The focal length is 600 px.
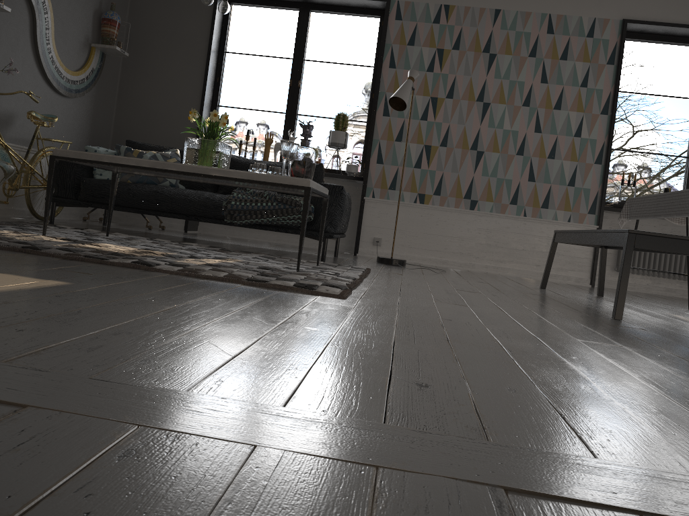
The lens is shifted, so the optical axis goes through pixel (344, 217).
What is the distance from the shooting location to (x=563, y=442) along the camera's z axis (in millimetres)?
937

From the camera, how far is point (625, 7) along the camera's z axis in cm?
581

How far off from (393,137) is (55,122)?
3.16 metres

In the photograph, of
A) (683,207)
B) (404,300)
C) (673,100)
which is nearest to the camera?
(404,300)

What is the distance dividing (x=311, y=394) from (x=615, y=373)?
0.94 meters

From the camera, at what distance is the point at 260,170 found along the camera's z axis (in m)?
3.49

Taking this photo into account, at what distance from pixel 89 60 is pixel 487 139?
3.93 m

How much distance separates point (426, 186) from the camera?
596 cm

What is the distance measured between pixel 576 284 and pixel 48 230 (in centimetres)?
461

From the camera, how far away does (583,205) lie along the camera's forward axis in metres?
5.80

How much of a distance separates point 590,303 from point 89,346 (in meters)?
3.33

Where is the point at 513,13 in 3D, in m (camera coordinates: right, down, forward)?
(1.68, -2.03, 5.92)

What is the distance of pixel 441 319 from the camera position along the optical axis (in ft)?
7.08

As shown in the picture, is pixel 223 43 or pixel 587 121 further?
pixel 223 43

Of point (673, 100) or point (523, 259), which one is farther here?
point (673, 100)

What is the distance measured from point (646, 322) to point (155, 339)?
8.54 ft

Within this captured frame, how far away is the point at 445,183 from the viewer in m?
5.95

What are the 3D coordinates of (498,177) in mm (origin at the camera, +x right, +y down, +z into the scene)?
(1528, -393, 5890)

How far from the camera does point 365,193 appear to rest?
19.7 feet

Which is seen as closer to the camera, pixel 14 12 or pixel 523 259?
pixel 14 12

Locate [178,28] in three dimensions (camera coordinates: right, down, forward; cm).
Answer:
(-175, -199, 628)

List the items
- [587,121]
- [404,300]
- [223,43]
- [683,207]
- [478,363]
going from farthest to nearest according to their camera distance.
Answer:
[223,43]
[587,121]
[683,207]
[404,300]
[478,363]

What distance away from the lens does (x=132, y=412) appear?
0.82 meters
